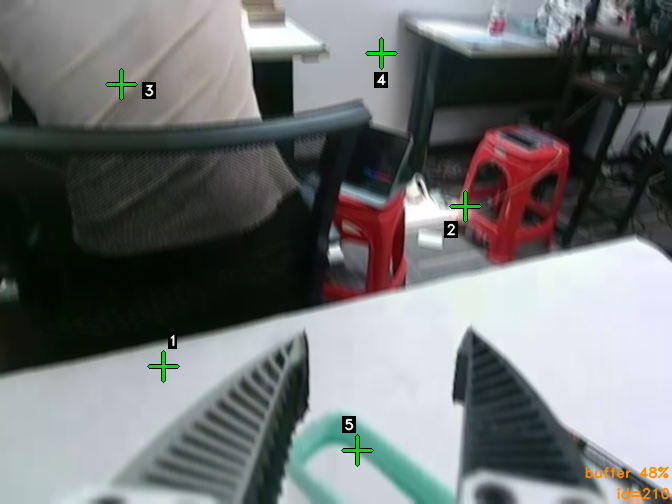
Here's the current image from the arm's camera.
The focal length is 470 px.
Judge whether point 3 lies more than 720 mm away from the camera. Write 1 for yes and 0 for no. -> 0
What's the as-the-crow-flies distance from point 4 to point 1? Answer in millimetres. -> 2102
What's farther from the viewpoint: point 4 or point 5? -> point 4
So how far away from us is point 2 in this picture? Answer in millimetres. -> 1943
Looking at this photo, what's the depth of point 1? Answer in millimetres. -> 448
